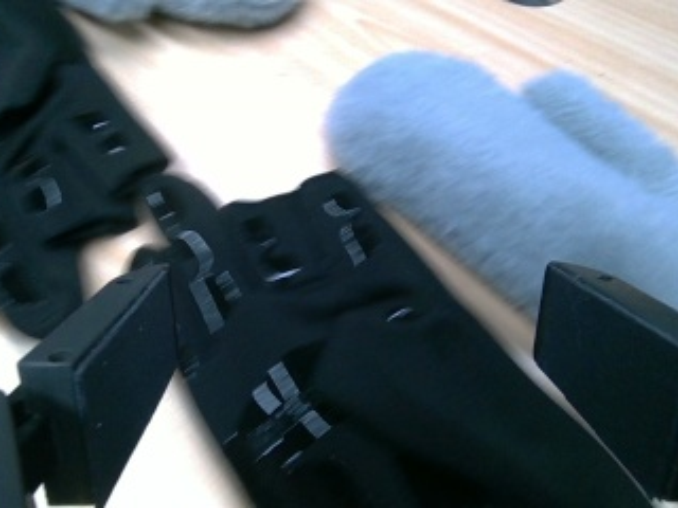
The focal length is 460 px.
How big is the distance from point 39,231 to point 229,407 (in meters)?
0.098

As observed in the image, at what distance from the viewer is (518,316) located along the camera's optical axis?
6.82 inches

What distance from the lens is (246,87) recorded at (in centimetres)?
23.3

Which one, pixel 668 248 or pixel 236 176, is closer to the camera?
pixel 668 248

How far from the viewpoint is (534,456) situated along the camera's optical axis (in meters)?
0.128

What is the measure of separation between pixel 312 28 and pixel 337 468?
0.757ft

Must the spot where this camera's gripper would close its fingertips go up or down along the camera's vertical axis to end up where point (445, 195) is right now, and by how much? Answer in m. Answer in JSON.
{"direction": "up", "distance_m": 0.029}

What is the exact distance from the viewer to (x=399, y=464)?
12.8cm

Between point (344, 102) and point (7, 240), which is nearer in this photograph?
point (7, 240)

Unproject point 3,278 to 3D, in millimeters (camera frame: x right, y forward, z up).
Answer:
(-120, 158, -9)

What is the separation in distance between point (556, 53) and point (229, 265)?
0.690ft

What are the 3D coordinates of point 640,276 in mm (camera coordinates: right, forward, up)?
(99, 156, -7)

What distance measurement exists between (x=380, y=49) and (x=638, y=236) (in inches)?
6.33

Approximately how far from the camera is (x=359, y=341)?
5.72 inches

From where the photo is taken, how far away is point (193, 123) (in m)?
0.217

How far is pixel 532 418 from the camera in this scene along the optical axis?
5.39 inches

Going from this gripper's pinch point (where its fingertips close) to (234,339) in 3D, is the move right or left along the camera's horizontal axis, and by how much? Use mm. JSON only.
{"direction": "left", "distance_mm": 36}

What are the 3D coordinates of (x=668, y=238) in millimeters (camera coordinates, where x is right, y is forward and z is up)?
(110, 159, 5)

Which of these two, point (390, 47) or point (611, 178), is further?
point (390, 47)

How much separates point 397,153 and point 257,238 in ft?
0.217

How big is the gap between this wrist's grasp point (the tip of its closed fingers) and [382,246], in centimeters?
5.8

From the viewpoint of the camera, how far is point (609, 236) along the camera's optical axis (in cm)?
16.1

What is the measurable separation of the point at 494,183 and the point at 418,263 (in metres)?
0.042

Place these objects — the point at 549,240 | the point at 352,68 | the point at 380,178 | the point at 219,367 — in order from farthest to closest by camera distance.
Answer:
1. the point at 352,68
2. the point at 380,178
3. the point at 549,240
4. the point at 219,367

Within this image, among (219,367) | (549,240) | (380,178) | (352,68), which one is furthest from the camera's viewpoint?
(352,68)

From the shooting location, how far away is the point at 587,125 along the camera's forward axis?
7.44 inches

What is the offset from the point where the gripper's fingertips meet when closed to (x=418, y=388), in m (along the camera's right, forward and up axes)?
(0.020, 0.024, -0.033)
